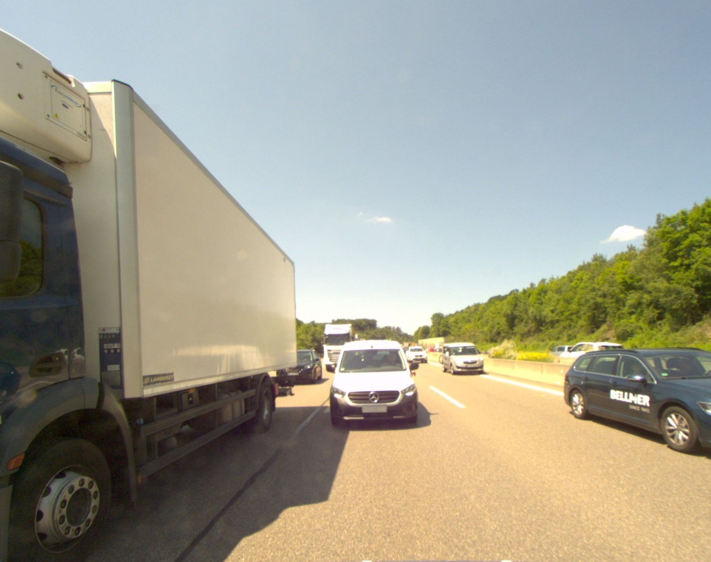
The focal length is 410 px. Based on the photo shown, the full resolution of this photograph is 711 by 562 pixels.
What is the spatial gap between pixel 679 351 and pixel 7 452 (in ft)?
171

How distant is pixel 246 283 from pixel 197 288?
1941mm

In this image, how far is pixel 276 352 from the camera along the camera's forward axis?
8.74 meters

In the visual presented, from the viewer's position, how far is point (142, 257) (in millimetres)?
4005

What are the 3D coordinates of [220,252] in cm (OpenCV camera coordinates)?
(-188, -35, 599)

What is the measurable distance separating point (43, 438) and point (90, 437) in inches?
35.8

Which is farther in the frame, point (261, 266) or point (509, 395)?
point (509, 395)

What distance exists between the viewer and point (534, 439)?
22.2ft

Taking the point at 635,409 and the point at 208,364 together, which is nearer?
the point at 208,364

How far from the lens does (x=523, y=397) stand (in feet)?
41.2

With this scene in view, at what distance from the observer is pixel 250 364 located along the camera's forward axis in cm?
683

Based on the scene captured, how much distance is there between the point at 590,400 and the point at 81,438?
783 centimetres

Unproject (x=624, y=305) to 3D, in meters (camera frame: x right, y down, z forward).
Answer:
(38.38, 3.77, 58.12)

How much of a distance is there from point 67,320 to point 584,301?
79413mm

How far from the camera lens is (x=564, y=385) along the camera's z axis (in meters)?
8.46

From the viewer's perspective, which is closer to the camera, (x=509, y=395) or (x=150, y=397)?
(x=150, y=397)

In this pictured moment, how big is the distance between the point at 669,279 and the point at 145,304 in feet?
209

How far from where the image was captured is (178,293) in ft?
15.2

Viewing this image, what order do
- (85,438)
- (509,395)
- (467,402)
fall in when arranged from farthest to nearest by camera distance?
(509,395), (467,402), (85,438)

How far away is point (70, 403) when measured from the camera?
3.02 metres

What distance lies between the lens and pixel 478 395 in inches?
529

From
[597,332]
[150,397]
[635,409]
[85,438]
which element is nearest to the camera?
[85,438]

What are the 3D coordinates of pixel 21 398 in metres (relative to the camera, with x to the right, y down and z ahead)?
(-2.16, 0.77, 2.63)
